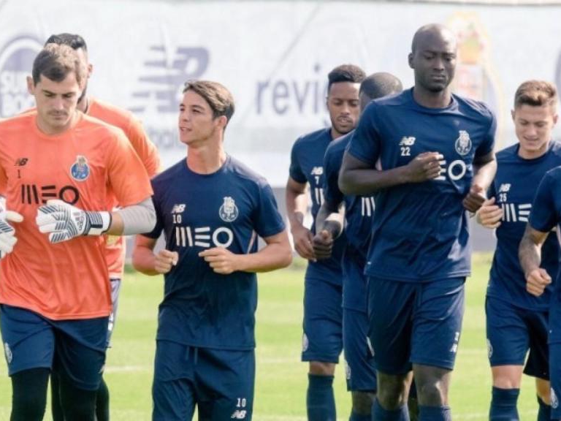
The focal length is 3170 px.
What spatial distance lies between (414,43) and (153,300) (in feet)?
81.9

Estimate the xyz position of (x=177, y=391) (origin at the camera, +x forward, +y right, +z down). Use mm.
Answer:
(17616, -570, 1004)

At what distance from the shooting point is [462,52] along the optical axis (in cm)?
5082

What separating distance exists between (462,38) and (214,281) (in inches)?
1313

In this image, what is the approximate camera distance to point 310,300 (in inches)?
889

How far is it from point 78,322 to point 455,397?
1048 centimetres

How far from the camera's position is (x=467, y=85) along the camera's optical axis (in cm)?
5107

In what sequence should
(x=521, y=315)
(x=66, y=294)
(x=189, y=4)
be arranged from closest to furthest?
(x=66, y=294) < (x=521, y=315) < (x=189, y=4)

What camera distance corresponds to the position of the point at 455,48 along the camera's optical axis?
18694 mm

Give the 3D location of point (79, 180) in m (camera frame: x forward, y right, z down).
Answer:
(17.67, -1.12, -0.17)

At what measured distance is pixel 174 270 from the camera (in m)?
17.9

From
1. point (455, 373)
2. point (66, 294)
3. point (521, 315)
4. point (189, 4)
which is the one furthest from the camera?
point (189, 4)

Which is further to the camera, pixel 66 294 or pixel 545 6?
pixel 545 6

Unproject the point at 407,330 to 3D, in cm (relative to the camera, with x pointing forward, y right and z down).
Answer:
(1920, 77, 72)

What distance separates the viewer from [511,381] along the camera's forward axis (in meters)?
20.9

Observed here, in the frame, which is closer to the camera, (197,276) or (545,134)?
(197,276)

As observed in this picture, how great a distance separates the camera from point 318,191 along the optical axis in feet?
75.1

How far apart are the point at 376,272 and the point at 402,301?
0.34m

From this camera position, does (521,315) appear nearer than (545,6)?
Yes

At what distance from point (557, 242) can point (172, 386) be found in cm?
412

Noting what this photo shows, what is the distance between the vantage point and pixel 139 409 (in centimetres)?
2620

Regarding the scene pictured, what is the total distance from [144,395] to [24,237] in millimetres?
10324

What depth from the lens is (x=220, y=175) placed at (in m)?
18.1
